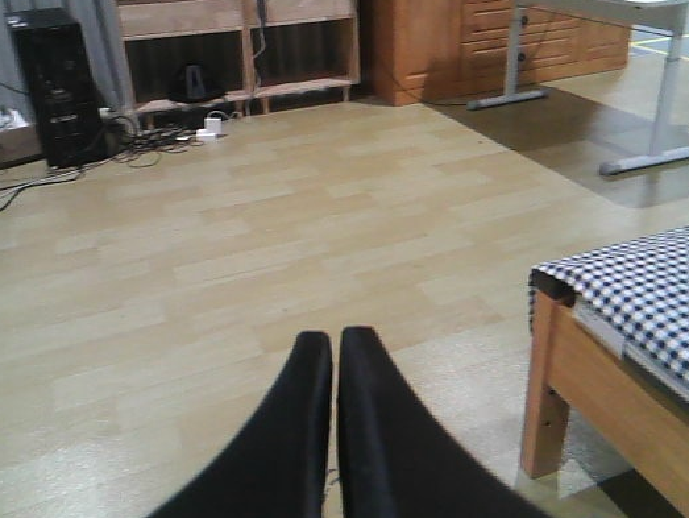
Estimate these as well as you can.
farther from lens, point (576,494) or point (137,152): Point (137,152)
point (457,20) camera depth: 3.19 m
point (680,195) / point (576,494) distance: 1.50 m
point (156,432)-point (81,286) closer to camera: Point (156,432)
